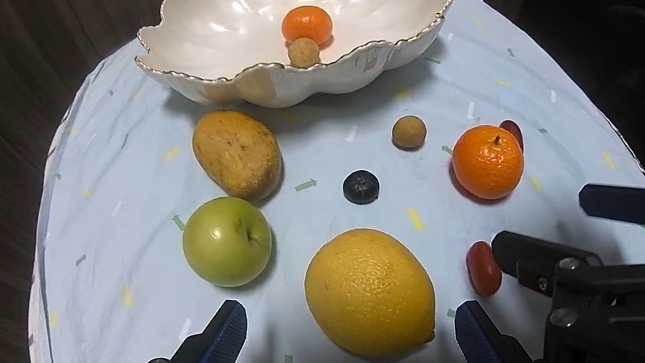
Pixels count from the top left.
If your gaze crosses the photo side to side and lands on the blueberry later than the green apple, which edge is it heading toward, left or right? Answer: right
If objects were handed over in order from the top of the image to the bottom, which of the mandarin at pixel (306, 24) or the green apple would be handed over last? Answer: the green apple
To carry the mango over to the red grape tomato at pixel (483, 268), should the arm head toward the left side of the frame? Answer: no
Which side of the green apple, right or left in the image, would need padding to protect it from a sideways knock against the red grape tomato at pixel (483, 268)? Answer: right
